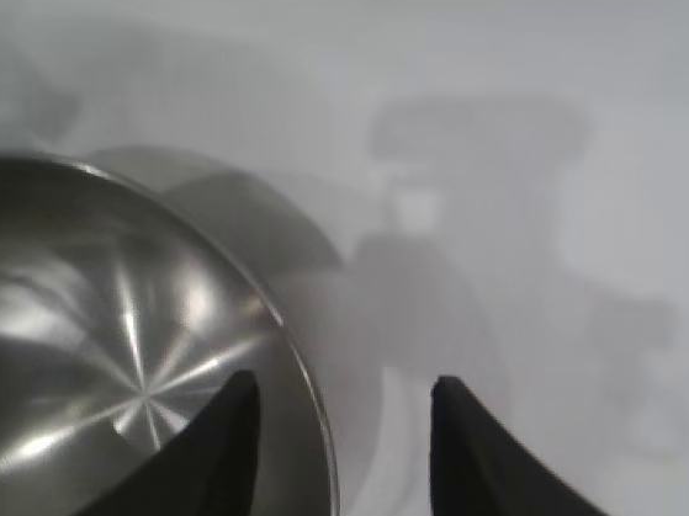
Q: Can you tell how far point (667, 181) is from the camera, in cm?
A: 25.3
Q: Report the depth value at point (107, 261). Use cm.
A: 27.2
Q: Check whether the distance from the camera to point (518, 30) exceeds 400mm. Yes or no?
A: no
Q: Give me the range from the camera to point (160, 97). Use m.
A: 0.298
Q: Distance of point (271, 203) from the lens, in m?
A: 0.289
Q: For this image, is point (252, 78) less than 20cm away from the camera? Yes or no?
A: no
